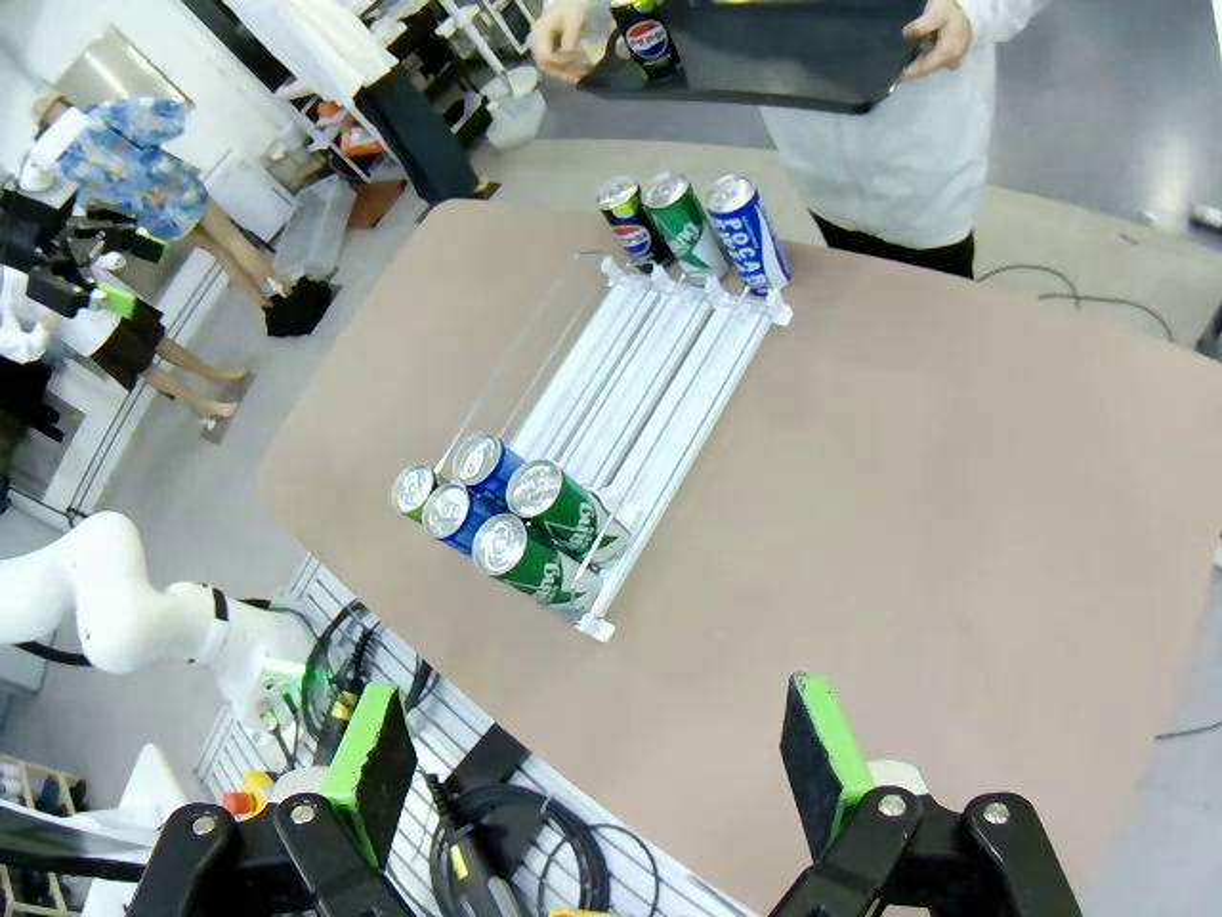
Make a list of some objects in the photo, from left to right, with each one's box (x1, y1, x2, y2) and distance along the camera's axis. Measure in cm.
1. green soda can: [391, 464, 439, 522]; 64.9 cm
2. blue soda can: [422, 483, 498, 556]; 58.5 cm
3. white can rack: [435, 252, 792, 642]; 73.5 cm
4. blue soda can: [451, 432, 523, 512]; 59.5 cm
5. green soda can: [472, 514, 601, 611]; 54.3 cm
6. green soda can: [506, 460, 630, 565]; 56.4 cm
7. green soda can: [643, 172, 729, 279]; 65.4 cm
8. blue soda can: [705, 174, 790, 296]; 61.5 cm

